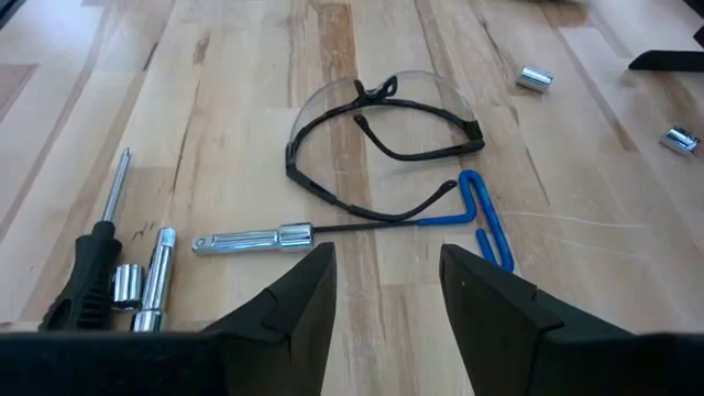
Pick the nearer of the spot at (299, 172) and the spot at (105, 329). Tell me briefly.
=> The spot at (105, 329) is closer.
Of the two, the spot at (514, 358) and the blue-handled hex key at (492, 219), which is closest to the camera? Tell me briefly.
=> Pretty sure it's the spot at (514, 358).
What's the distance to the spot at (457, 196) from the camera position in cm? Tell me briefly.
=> The camera is 24.6 cm from the spot at (457, 196).
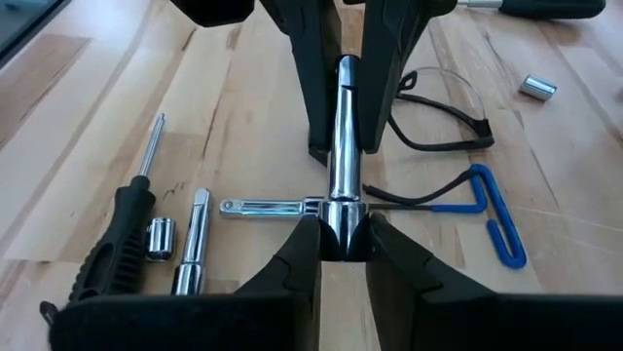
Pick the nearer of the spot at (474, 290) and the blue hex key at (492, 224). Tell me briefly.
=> The spot at (474, 290) is closer.
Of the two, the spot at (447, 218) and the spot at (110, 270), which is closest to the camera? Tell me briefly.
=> Pretty sure it's the spot at (110, 270).
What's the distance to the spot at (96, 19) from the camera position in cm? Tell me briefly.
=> The camera is 31.4 cm from the spot at (96, 19).
